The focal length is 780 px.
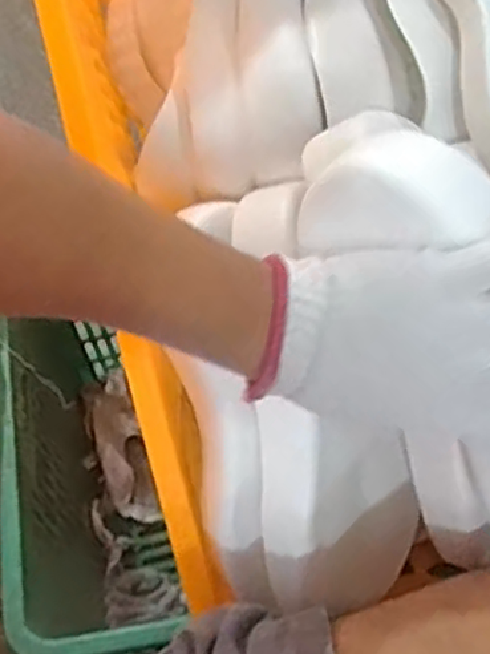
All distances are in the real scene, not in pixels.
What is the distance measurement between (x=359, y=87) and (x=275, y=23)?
0.077 metres

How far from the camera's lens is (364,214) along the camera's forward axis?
397mm

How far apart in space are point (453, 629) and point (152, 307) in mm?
238

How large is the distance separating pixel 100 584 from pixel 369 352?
0.807 m

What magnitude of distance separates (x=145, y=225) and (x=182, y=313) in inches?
1.83

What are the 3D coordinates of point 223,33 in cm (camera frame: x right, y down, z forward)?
(-1.6, -21.1, 54.7)

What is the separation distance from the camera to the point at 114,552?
1.087 m

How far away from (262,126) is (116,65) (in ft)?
0.973

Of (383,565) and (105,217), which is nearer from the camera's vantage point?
(105,217)

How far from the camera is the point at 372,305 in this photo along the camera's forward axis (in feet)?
1.228

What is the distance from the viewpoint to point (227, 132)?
559mm

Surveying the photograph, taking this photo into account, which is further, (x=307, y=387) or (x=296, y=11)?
(x=296, y=11)

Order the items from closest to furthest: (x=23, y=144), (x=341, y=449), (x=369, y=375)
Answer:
1. (x=23, y=144)
2. (x=369, y=375)
3. (x=341, y=449)

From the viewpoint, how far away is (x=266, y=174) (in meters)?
0.559

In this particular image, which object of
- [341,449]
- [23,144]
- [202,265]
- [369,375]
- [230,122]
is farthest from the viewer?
[230,122]

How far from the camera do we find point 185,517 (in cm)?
56.6

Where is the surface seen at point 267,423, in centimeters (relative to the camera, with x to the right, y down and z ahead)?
(1.6, 6.5, 53.7)

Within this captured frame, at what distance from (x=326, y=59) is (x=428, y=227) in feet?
0.700

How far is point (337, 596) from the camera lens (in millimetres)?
532

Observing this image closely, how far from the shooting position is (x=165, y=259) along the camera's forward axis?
33.2cm

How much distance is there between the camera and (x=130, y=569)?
3.600 feet

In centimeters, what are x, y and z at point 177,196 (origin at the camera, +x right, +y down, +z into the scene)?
(-5.0, -9.7, 57.4)
